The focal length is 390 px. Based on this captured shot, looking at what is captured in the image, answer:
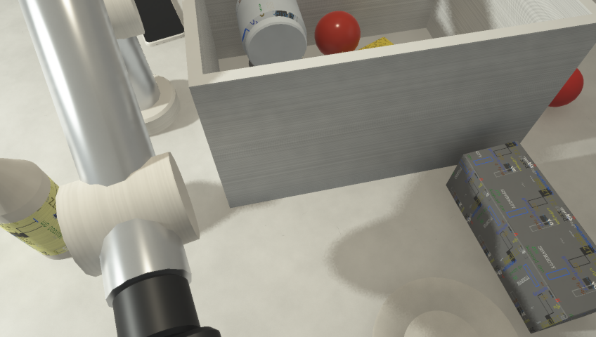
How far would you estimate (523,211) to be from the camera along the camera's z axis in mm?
428

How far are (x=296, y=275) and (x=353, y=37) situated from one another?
351mm

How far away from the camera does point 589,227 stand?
49.5cm

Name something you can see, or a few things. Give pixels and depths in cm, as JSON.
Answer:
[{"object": "jar", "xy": [271, 30], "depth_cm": 50.0}, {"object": "box", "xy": [527, 235], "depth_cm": 41.2}]

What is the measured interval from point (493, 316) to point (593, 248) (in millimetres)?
122

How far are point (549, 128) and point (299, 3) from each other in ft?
1.38

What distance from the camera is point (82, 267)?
290mm

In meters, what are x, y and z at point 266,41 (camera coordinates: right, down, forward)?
(-0.041, -0.165, 0.512)

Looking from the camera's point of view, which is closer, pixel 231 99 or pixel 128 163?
pixel 128 163

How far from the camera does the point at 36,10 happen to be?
29.1 centimetres

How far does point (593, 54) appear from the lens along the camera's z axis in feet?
2.20

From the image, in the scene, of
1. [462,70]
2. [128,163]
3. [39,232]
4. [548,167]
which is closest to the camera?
[128,163]

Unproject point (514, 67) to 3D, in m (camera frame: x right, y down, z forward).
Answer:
(0.220, -0.103, 0.401)

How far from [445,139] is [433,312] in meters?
0.20

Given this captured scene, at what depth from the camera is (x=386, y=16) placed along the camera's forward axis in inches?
26.41

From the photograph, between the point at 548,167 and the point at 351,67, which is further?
the point at 548,167

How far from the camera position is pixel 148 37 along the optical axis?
698 mm

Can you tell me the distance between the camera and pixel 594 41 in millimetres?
395
